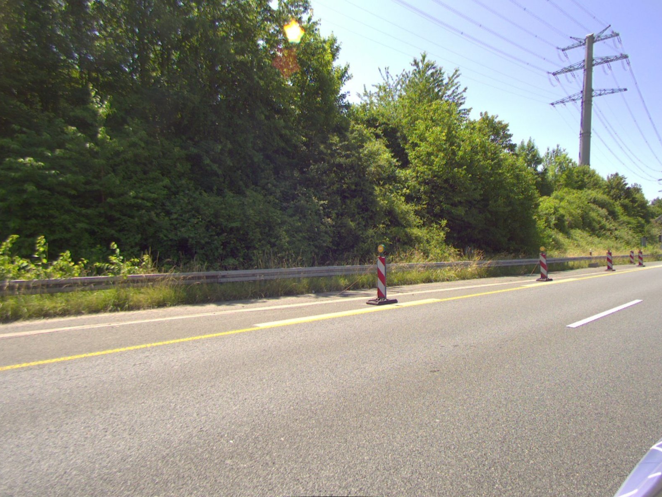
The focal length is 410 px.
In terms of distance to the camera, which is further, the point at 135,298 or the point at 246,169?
the point at 246,169

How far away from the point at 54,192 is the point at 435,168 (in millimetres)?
17574

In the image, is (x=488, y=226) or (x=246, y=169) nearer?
(x=246, y=169)

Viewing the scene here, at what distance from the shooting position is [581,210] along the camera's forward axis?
46927mm

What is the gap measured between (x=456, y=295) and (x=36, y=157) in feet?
43.9

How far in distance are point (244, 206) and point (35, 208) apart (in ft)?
20.8

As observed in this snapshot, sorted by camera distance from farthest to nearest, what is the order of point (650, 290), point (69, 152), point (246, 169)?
point (246, 169) > point (650, 290) > point (69, 152)

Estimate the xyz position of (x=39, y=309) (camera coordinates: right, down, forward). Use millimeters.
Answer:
(-6052, 1211, 8624)

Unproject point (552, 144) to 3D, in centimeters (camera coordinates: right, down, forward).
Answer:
(3265, -1472, 6013)

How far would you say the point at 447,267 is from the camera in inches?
704

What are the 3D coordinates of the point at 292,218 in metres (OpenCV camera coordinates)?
(-1.48, -1.09, 15.75)

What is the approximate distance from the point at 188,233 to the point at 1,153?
6.32 meters

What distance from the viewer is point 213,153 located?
16620 mm

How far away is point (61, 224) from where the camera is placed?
12.2 m

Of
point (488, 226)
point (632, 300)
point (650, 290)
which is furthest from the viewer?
point (488, 226)

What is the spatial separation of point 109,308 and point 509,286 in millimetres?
12619

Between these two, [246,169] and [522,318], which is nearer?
[522,318]

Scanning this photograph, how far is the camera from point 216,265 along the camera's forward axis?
43.6ft

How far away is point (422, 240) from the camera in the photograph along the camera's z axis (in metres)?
20.6

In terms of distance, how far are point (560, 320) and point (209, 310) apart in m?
7.48

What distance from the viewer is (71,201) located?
41.4 feet

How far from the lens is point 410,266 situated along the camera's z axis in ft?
55.5

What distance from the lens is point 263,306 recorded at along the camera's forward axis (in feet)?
33.0
